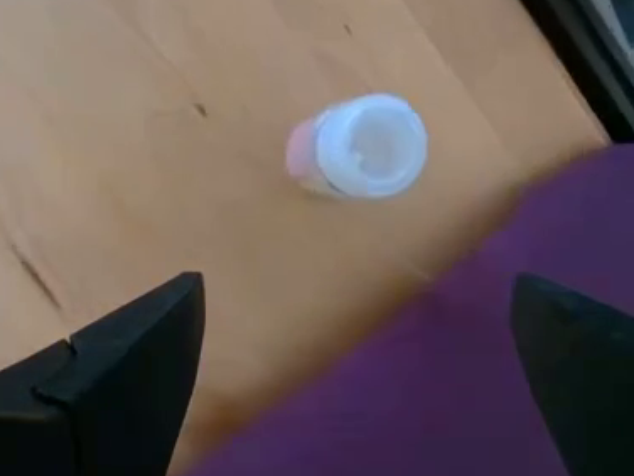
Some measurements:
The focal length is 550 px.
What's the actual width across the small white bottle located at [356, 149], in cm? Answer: About 3.1 centimeters.
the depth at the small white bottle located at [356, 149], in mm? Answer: The depth is 172 millimeters.
